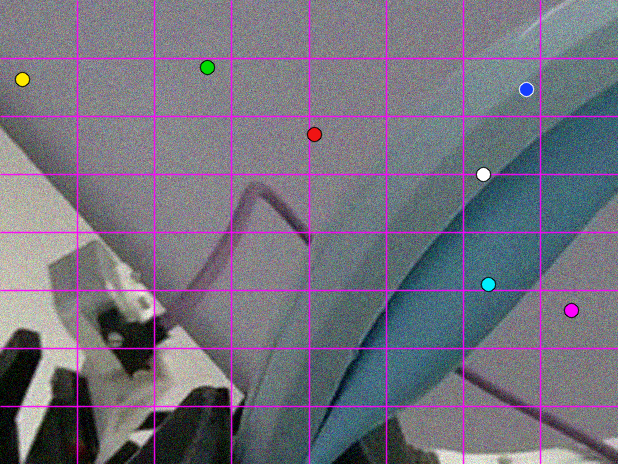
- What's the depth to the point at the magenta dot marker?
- The distance from the camera to the point at the magenta dot marker is 78.5 cm.
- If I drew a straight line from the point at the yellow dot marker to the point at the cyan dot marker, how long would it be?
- The estimated distance from the point at the cyan dot marker to the point at the yellow dot marker is 80.9 cm.
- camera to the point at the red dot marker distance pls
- The point at the red dot marker sits 81.8 cm from the camera.
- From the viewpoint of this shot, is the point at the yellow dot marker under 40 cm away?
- Nope
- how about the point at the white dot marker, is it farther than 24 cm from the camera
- Nope
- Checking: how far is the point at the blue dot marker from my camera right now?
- From where the picture was taken, the point at the blue dot marker is about 10.5 cm away.
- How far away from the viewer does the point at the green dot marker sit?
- The depth at the point at the green dot marker is 81.6 cm.
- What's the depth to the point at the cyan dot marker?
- In this image, the depth of the point at the cyan dot marker is roughly 11.2 cm.
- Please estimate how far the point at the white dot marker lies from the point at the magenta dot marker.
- As the crow flies, the point at the white dot marker to the point at the magenta dot marker is 71.3 cm.
